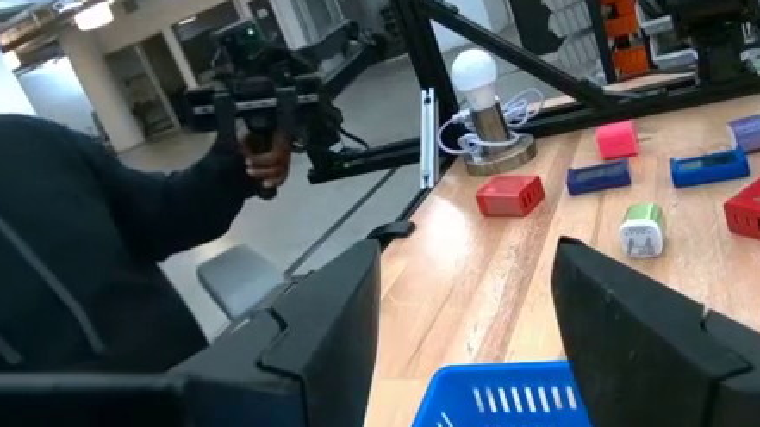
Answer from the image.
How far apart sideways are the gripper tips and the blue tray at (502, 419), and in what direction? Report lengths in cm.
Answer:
right 3.6 cm
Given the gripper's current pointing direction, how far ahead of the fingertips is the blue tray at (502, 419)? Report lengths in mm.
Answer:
approx. 128 mm
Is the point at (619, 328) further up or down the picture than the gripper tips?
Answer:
down
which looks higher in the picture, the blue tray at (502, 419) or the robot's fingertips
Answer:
the robot's fingertips
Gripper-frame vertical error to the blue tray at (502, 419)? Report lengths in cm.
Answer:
down 16.7 cm
